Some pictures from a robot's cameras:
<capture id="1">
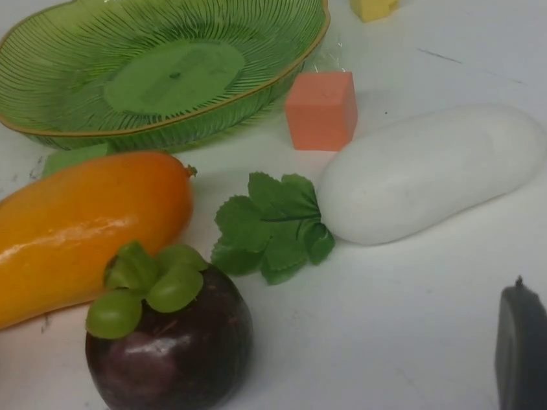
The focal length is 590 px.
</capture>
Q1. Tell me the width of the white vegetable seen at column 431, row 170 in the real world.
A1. about 5.5 centimetres

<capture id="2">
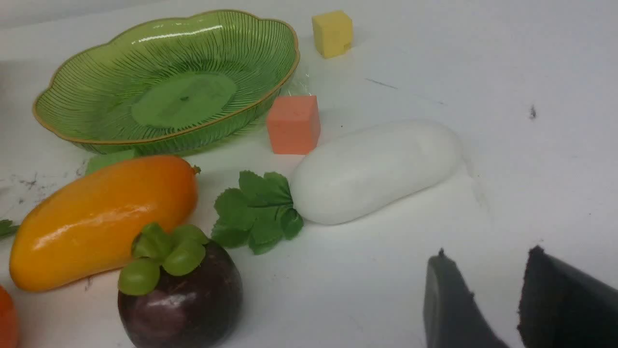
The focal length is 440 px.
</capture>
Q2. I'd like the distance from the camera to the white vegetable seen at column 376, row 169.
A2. about 29.0 centimetres

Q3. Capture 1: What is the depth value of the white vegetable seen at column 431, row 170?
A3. about 28.9 centimetres

